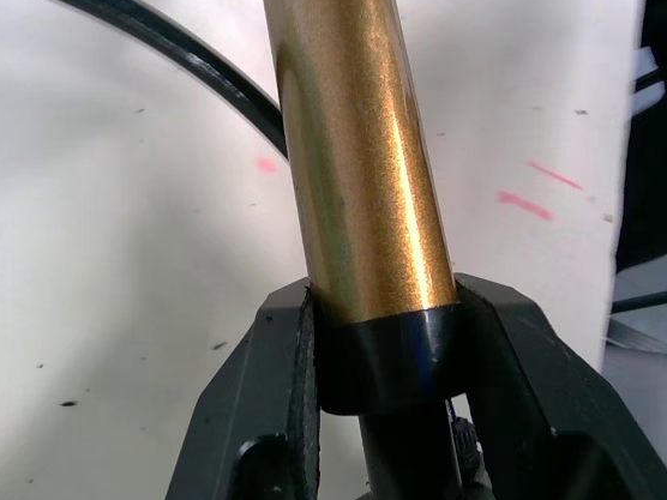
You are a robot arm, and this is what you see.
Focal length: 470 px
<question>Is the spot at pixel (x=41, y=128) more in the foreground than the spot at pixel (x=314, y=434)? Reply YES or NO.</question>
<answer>NO</answer>
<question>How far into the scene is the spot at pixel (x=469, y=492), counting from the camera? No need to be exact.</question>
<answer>8 centimeters</answer>
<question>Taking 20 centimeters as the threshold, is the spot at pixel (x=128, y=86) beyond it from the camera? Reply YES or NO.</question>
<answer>NO</answer>
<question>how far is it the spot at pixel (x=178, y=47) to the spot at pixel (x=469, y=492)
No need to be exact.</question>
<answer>11 centimeters</answer>
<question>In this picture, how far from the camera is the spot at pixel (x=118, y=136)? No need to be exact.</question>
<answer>13 centimeters</answer>
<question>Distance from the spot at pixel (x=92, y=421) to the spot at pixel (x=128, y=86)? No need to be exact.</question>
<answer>9 centimeters</answer>
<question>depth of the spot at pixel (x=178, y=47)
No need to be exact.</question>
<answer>10 centimeters</answer>
